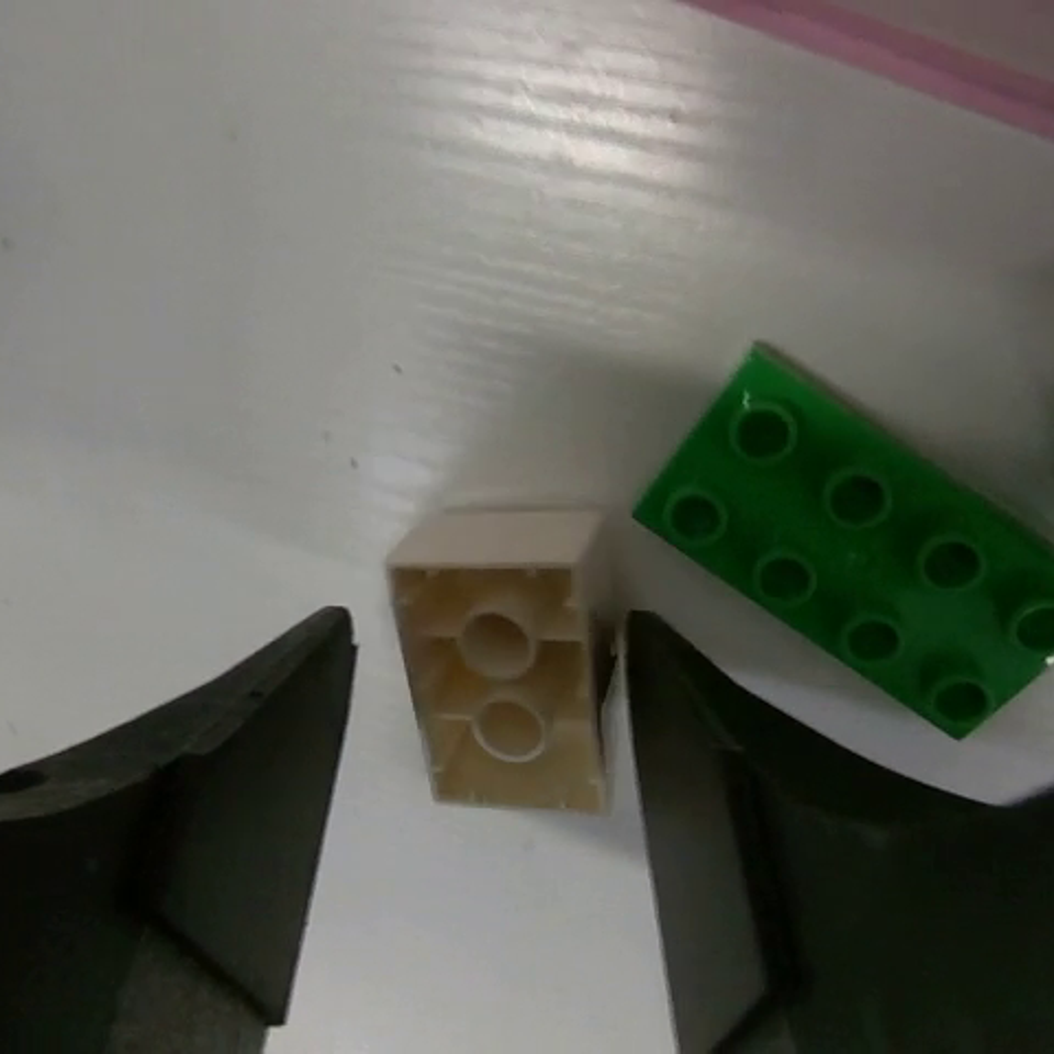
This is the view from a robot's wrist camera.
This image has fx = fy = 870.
Operator: I need the actual distance from the beige lego at x=501, y=686 to the flat dark green lego at x=870, y=567, not the on-screen one. Report lengths in millimetres. Tell me briefly.
Robot: roughly 58 mm
Operator: What is the length of the flat dark green lego at x=870, y=567 at its widest or tallest, whichever is longer, in millimetres? Tell me briefly.
Robot: Around 62 mm long.
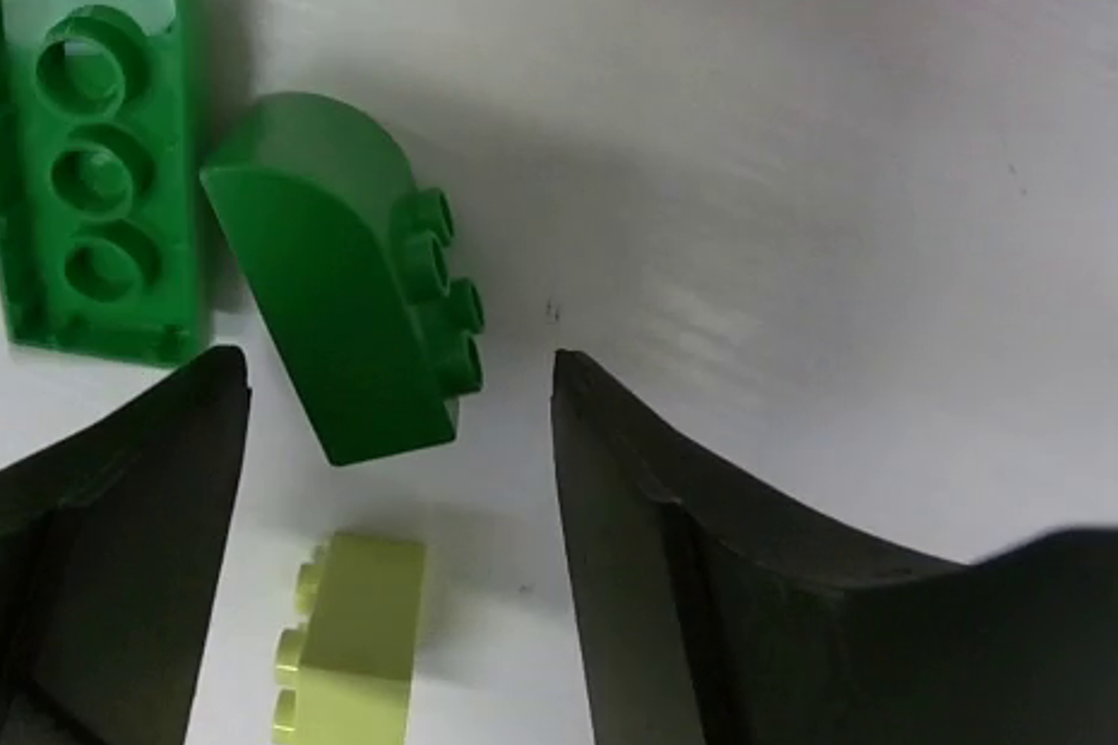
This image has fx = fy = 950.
Operator: What is the length of the curved green lego at x=340, y=311 at its widest or tallest, whichever is longer, in millimetres? Tell me briefly.
Robot: Around 55 mm long.
